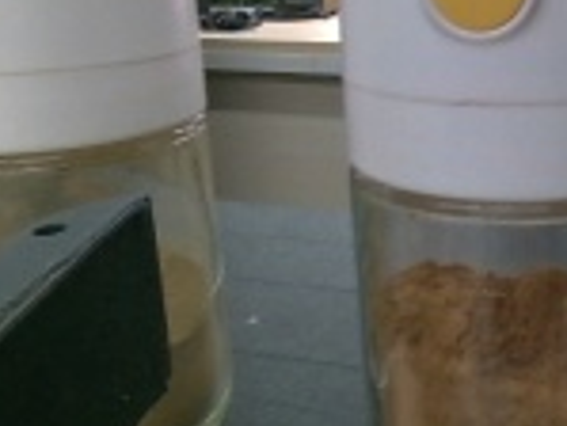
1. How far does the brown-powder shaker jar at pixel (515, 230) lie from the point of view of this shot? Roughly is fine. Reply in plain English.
It's about 0.12 meters away.
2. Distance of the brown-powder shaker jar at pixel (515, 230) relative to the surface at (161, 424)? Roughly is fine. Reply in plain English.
approx 0.10 meters
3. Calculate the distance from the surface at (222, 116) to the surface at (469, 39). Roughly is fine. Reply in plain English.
Just about 1.71 meters.
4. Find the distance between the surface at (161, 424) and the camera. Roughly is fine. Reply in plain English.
The surface at (161, 424) sits about 0.19 meters away.
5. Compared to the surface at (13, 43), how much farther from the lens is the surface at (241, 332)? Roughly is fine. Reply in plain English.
About 0.11 meters.
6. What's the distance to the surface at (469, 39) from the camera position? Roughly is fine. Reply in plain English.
0.11 meters, roughly.
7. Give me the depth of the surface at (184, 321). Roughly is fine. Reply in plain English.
Roughly 0.19 meters from the viewpoint.
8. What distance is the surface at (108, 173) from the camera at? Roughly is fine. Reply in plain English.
Maybe 0.17 meters.
